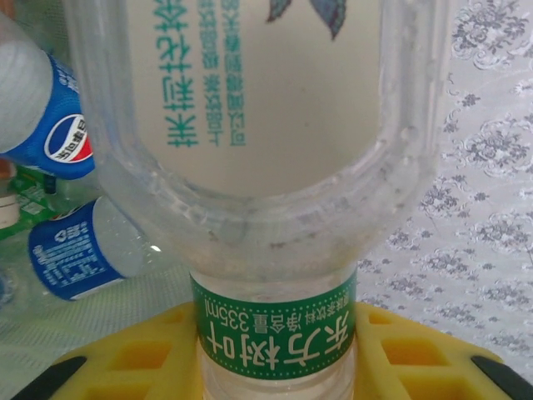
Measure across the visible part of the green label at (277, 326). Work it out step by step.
Actual size: about 3.6 cm
Edge pixels: (198, 331), (354, 322)
Apparent size = sqrt((354 - 198)^2 + (331 - 322)^2) = 156 px
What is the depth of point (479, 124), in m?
0.311
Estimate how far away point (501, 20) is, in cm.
25.5
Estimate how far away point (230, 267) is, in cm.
6.5
